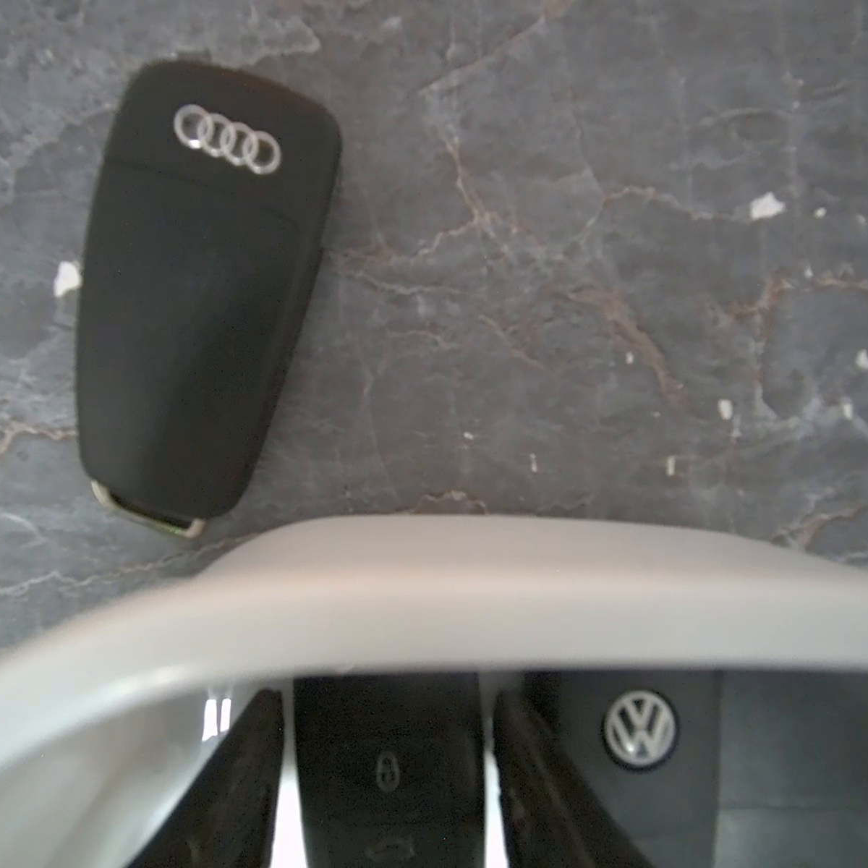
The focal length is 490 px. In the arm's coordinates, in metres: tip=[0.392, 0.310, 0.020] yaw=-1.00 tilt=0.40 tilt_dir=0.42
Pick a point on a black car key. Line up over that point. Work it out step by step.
Black car key: pixel (221, 155)
Where the gripper would land: (398, 712)
Error right in the image ≈ -0.028 m
Error up in the image ≈ 0.091 m
Image right, in the arm's axes = (cos(yaw), sin(yaw)) = (cos(-1.00), sin(-1.00)) = (0.540, -0.841)
Image up, in the arm's axes = (-sin(yaw), cos(yaw)) = (0.841, 0.540)
Move = error right × image right + error up × image up = -0.028 × (0.540, -0.841) + 0.091 × (0.841, 0.540) = (0.061, 0.073) m
Target = tip + move = (0.392, 0.310) + (0.061, 0.073) = (0.453, 0.383) m
Distance to move = √(0.061² + 0.073²) = 0.095 m
Lined up before the move (within 0.02 m)? 0.095 ≥ 0.02, so no
